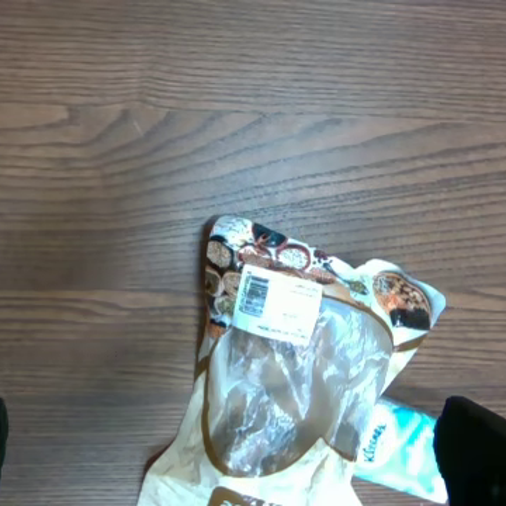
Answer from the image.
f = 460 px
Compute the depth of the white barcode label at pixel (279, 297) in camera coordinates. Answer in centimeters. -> The camera is 27.0 centimeters from the white barcode label at pixel (279, 297).
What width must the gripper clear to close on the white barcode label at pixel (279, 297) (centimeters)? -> Roughly 4.8 centimeters.
